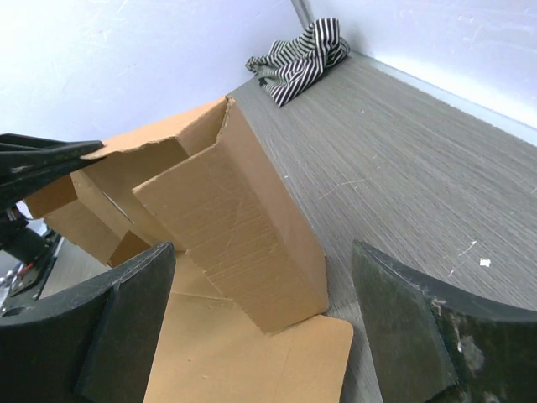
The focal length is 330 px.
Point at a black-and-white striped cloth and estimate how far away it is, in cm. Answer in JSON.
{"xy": [297, 62], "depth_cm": 63.8}
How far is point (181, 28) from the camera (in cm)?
78.3
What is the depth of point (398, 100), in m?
0.447
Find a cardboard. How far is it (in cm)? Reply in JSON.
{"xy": [213, 357], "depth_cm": 31.2}
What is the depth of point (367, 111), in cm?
46.6
